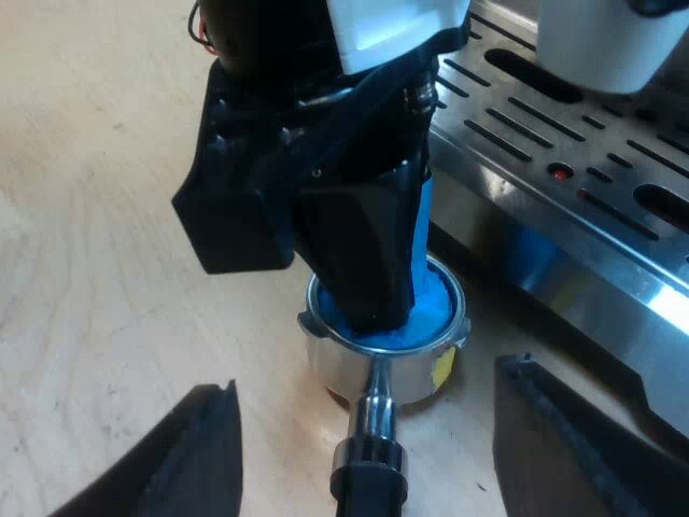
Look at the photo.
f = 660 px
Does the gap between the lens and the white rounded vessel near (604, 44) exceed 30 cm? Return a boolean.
False
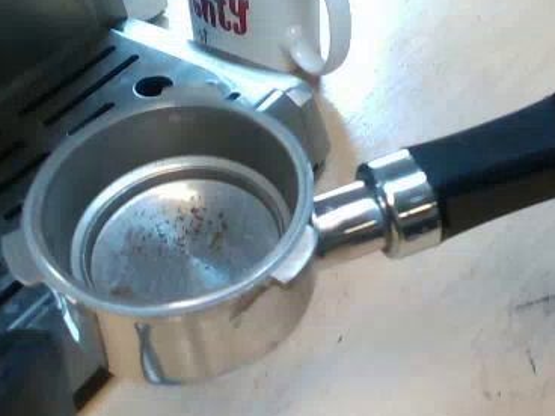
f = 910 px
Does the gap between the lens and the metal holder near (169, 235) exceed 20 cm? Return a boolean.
True
